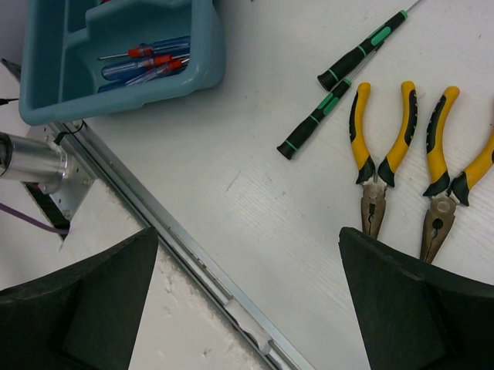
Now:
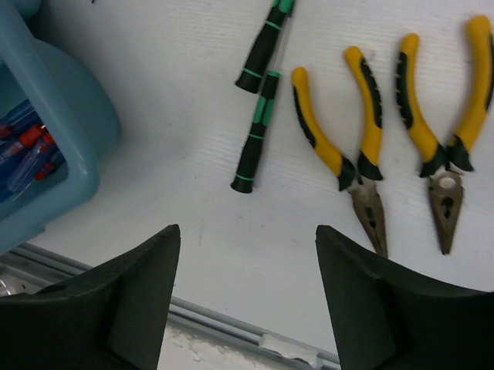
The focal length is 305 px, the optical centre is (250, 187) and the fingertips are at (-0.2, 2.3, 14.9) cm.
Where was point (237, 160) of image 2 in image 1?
[292, 130]
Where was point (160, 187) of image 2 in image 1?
[223, 134]
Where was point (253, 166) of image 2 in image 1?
[301, 140]
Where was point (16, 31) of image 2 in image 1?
out of view
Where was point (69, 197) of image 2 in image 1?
[175, 85]
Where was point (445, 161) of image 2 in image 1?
[448, 189]
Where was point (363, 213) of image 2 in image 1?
[366, 207]
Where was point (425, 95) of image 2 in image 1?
[451, 136]
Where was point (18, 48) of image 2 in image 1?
out of view
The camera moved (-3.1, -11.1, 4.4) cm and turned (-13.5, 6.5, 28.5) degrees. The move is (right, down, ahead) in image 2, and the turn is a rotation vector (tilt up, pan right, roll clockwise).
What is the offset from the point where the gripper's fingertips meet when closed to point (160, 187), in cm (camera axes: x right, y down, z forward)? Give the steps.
Match in image 1: (223, 134)
Lens distortion: small
Corrected for the turn = (223, 134) rotated by (13.5, -6.5, -28.5) degrees = (143, 87)
Shift in y = 87 - 187 = -100 px
Pixels from centre = 87 - 187 = -100 px
Depth = (focal length * move down - pixels from centre * move ahead) / shift = (305 * (-11.1) - (-100) * 4.4) / (-100) = (-3385.5 - (-440)) / (-100) = -2945.5 / (-100) = 29.5 cm
Right of the camera = (x - centre x) * depth / focal length = (160 - 250) * 29.5 / 305 = -8.7 cm
Down from the camera = (y - centre y) * depth / focal length = (187 - 187) * 29.5 / 305 = 0.0 cm
From the fingertips = (right, down, depth) - fingertips = (-8.7, 0.0, 29.5) - (-0.2, 2.3, 14.9) = (-8.5, -2.3, 14.6) cm
Would the fingertips close on that exact spot? no
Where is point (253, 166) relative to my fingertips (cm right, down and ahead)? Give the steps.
Match in image 1: (301, 140)
Lens distortion: small
Corrected for the turn = (301, 140) rotated by (13.5, -6.5, -28.5) degrees = (221, 54)
Shift in y = 54 - 166 = -112 px
Pixels from centre = 54 - 187 = -133 px
Depth = (focal length * move down - pixels from centre * move ahead) / shift = (305 * (-11.1) - (-133) * 4.4) / (-112) = (-3385.5 - (-585.2)) / (-112) = -2800.3 / (-112) = 25.0 cm
Right of the camera = (x - centre x) * depth / focal length = (253 - 250) * 25.0 / 305 = 0.2 cm
Down from the camera = (y - centre y) * depth / focal length = (166 - 187) * 25.0 / 305 = -1.7 cm
From the fingertips = (right, down, depth) - fingertips = (0.2, -1.7, 25.0) - (-0.2, 2.3, 14.9) = (0.4, -4.0, 10.1) cm
Would the fingertips close on that exact spot? no
